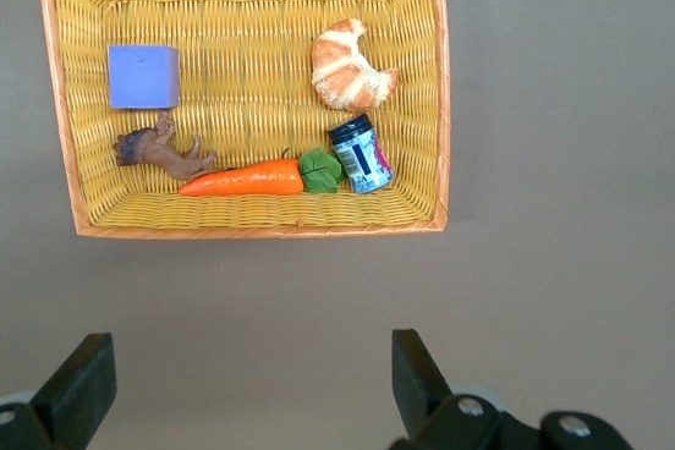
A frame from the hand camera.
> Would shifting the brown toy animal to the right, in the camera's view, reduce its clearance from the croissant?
yes
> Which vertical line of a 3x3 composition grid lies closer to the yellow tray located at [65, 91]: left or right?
left
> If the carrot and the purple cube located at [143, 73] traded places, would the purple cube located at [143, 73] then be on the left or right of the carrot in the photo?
right
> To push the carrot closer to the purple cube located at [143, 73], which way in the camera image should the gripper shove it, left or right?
left
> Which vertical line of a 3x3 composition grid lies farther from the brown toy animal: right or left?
right
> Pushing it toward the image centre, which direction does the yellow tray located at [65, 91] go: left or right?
right
